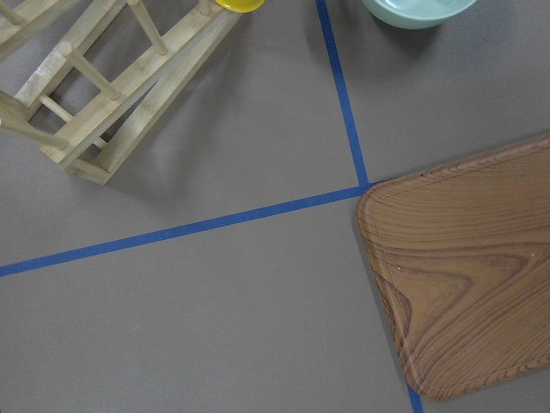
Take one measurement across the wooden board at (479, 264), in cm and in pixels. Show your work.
Actual size ≈ 21.4 cm
Opposite edges: (450, 164), (512, 377)
Size in pixels = √((512 - 450)² + (377 - 164)²) = 222 px
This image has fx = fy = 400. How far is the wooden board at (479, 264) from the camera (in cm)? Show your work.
Distance = focal length · actual size / size in pixels = 400 · 21.4 / 222 = 38.6 cm
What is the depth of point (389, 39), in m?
0.414
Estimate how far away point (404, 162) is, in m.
0.406
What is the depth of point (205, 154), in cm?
40.7
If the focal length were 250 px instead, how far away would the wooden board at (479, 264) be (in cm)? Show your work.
Distance = focal length · actual size / size in pixels = 250 · 21.4 / 222 = 24.1 cm
